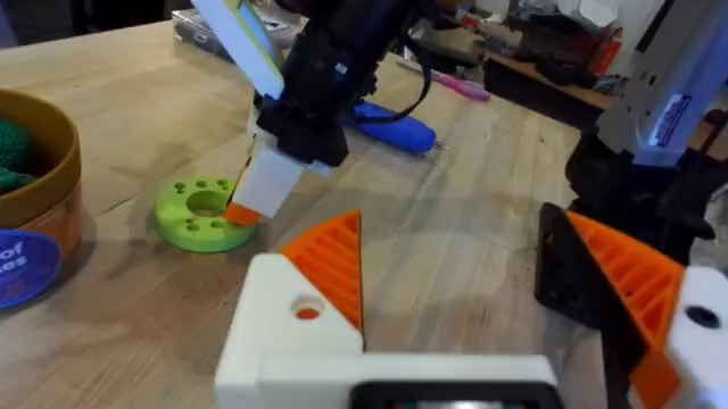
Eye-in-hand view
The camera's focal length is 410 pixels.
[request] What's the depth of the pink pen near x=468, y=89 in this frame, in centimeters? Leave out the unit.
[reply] 85.6
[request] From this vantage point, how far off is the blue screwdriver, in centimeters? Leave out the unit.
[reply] 57.1
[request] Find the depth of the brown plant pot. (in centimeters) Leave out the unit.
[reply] 24.9
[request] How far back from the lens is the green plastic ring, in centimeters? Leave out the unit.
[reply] 36.1
